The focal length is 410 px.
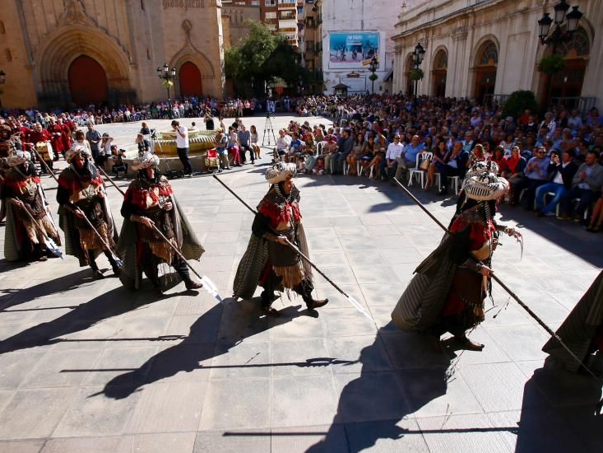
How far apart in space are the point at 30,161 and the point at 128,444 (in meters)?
5.02

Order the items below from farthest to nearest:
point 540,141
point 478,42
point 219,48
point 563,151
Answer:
point 219,48 > point 478,42 > point 540,141 > point 563,151

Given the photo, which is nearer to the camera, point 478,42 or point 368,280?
point 368,280

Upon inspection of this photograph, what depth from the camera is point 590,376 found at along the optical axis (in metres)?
3.58

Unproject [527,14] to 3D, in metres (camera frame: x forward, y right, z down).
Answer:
(15.13, 8.37, -7.84)

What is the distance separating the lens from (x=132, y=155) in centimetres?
1417

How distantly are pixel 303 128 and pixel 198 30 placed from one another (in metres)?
25.0

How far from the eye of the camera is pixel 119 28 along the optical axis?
102 ft

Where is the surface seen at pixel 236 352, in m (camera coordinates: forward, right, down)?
(4.08, -0.64, 1.25)

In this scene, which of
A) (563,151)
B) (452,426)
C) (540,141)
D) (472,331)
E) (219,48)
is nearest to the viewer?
(452,426)

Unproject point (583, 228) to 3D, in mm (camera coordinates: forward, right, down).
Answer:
(7332, 5026, 35)

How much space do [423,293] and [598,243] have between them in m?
4.61

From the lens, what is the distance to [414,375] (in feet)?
12.2

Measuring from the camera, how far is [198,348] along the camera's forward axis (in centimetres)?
415

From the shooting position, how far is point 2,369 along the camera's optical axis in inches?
154

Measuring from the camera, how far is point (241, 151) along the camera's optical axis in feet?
46.4

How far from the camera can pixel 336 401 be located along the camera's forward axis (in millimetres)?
3428

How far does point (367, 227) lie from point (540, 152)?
4.02 m

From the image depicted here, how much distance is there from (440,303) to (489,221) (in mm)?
854

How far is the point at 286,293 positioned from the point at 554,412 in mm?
2988

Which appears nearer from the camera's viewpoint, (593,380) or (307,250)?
(593,380)

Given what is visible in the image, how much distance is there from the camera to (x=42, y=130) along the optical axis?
587 inches

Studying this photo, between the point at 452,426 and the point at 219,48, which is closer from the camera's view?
the point at 452,426
